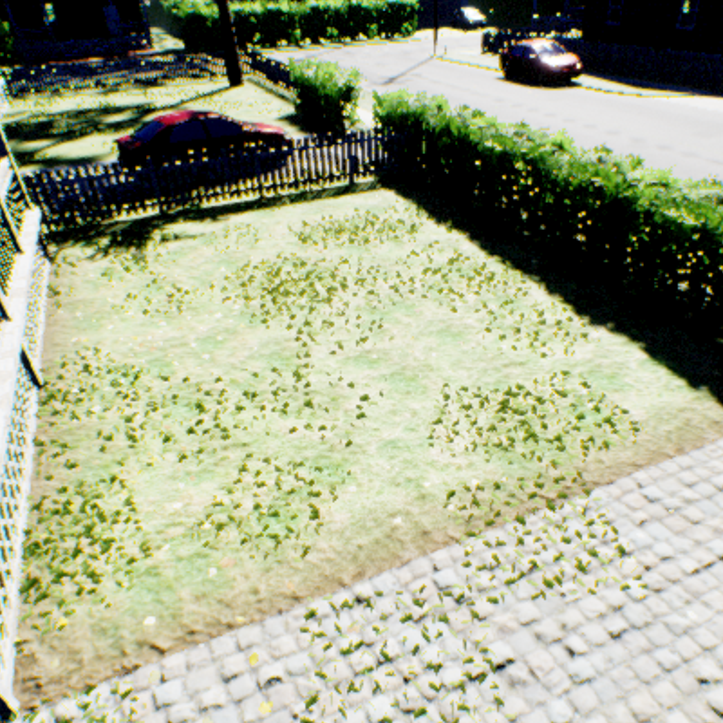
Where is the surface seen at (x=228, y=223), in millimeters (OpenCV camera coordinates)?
(-3075, -3197, 13929)

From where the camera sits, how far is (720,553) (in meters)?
5.27

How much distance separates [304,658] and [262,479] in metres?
2.25

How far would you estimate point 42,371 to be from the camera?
879 centimetres

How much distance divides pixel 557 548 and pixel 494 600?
916mm

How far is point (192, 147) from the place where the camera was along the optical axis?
16.4m

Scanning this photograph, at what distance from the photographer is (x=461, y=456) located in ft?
21.9

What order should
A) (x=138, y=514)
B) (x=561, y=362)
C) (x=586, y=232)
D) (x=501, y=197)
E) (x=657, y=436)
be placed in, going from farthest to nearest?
(x=501, y=197) > (x=586, y=232) > (x=561, y=362) > (x=657, y=436) > (x=138, y=514)

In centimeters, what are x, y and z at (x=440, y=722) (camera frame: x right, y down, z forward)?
(59, 269, 414)

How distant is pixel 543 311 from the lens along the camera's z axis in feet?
30.8

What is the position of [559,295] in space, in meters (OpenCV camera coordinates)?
(3.44, -1.12, 9.91)

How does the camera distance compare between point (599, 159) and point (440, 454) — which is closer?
point (440, 454)

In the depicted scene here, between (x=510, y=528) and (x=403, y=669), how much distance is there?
5.98 feet

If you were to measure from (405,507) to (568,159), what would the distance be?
776cm

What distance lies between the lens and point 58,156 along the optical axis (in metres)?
20.5

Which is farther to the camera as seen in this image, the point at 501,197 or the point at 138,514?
the point at 501,197

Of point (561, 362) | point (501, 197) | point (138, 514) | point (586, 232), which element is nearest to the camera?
point (138, 514)

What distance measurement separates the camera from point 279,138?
691 inches

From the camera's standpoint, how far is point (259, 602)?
17.1 feet

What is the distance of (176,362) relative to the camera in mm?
8694

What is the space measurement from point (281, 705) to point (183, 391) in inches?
187

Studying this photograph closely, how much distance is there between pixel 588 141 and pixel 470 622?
17939 mm

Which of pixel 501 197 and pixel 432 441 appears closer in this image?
pixel 432 441
